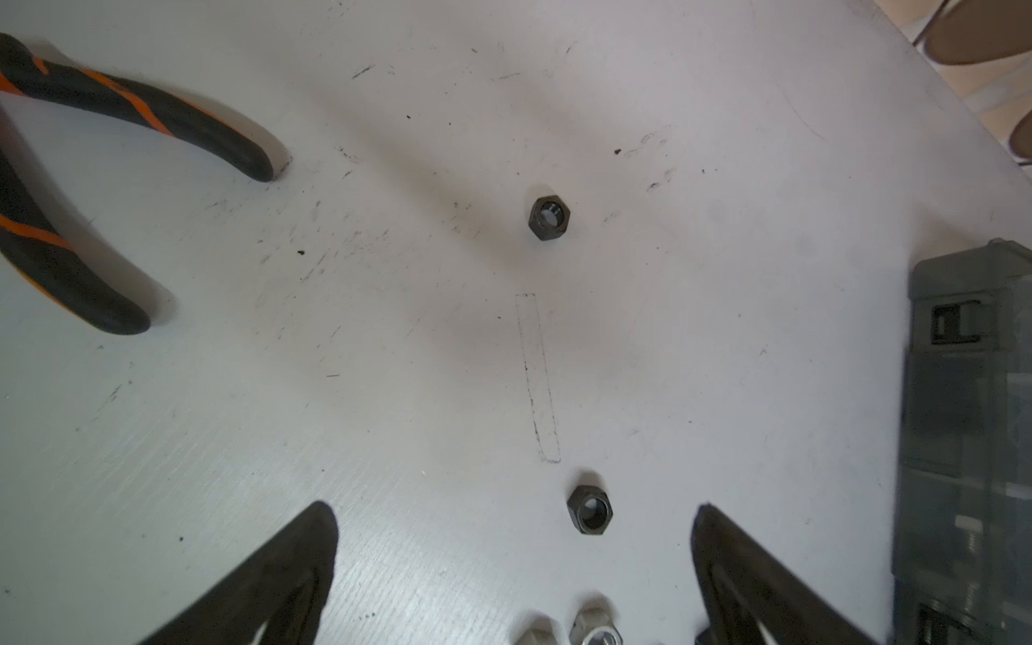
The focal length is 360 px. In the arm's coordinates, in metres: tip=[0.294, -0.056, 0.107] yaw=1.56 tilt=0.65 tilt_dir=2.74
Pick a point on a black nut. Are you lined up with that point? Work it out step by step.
Black nut: at (589, 504)
Spot straight below the gripper: (457, 452)
Offset right in the picture ≈ 0.072 m
Offset up in the picture ≈ -0.030 m
Picture right, in the arm's axes = (cos(yaw), sin(yaw)) = (cos(1.56), sin(1.56)) = (0.011, 1.000)
Picture up, in the arm's axes = (-sin(yaw), cos(yaw)) = (-1.000, 0.011)
Move = offset right × picture right + offset up × picture up = 0.072 × (0.011, 1.000) + (-0.030) × (-1.000, 0.011) = (0.031, 0.072) m
Target = tip + move = (0.294, -0.056) + (0.031, 0.072) = (0.325, 0.016) m
Length of the move = √(0.031² + 0.072²) = 0.078 m
Lined up (within 0.02 m)? 0.078 ≥ 0.02, so no
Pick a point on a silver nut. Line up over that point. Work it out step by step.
Silver nut: at (589, 616)
Spot straight below the gripper: (457, 452)
Offset right in the picture ≈ 0.071 m
Offset up in the picture ≈ -0.082 m
Picture right, in the arm's axes = (cos(yaw), sin(yaw)) = (cos(1.56), sin(1.56)) = (0.011, 1.000)
Picture up, in the arm's axes = (-sin(yaw), cos(yaw)) = (-1.000, 0.011)
Move = offset right × picture right + offset up × picture up = 0.071 × (0.011, 1.000) + (-0.082) × (-1.000, 0.011) = (0.083, 0.070) m
Target = tip + move = (0.294, -0.056) + (0.083, 0.070) = (0.377, 0.014) m
Length of the move = √(0.083² + 0.070²) = 0.109 m
Lined up to begin with (within 0.02 m)? 0.109 ≥ 0.02, so no
